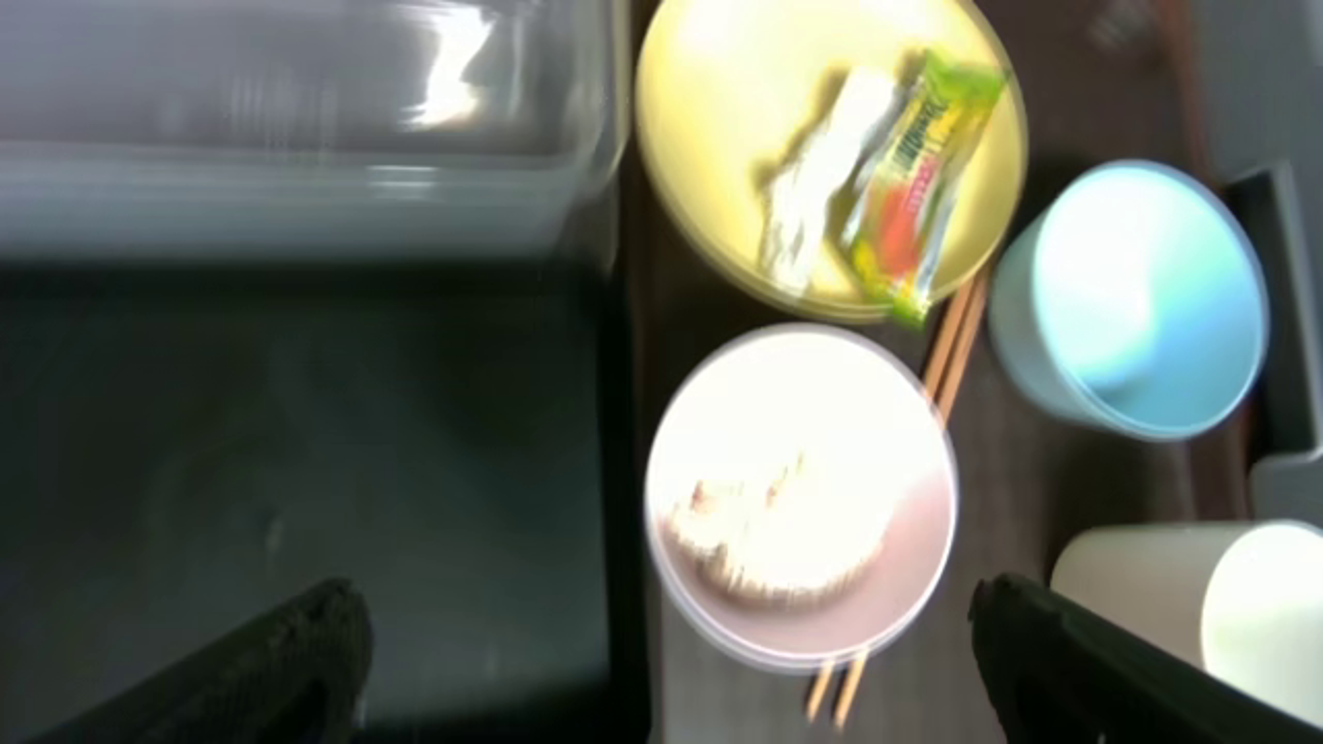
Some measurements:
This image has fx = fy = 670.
The camera is separated from the light blue bowl by 33.5 centimetres.
Side to side, the width of the light blue bowl is about 12.0 centimetres.
